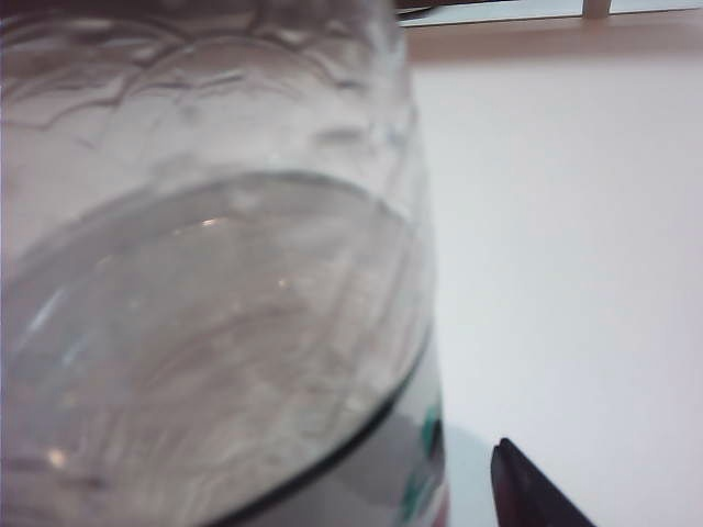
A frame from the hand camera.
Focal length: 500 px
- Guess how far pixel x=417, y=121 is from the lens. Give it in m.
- 0.367 m.
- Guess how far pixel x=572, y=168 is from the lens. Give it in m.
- 0.294 m.
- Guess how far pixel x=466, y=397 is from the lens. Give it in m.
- 0.193 m.
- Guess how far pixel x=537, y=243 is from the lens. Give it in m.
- 0.251 m.
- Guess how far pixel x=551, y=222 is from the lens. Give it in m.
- 0.261 m.
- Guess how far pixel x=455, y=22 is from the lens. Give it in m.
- 0.522 m.
